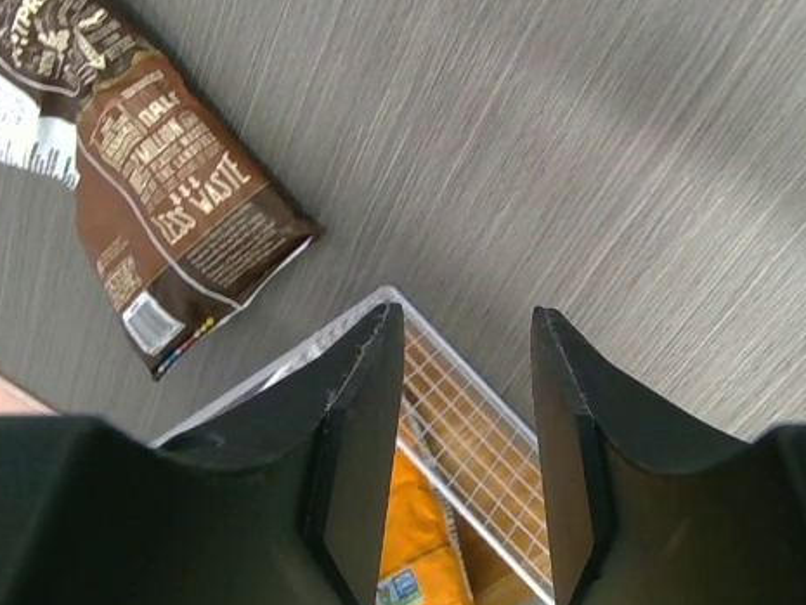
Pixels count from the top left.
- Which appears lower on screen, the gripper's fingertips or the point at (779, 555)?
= the point at (779, 555)
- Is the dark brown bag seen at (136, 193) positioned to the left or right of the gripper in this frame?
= left
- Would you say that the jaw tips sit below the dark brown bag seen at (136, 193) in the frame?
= yes
